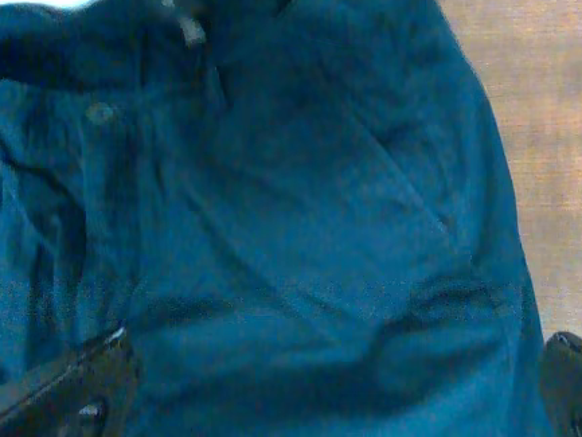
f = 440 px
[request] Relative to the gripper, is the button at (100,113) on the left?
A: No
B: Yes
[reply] B
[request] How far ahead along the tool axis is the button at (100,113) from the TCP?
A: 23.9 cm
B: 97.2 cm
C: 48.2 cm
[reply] A
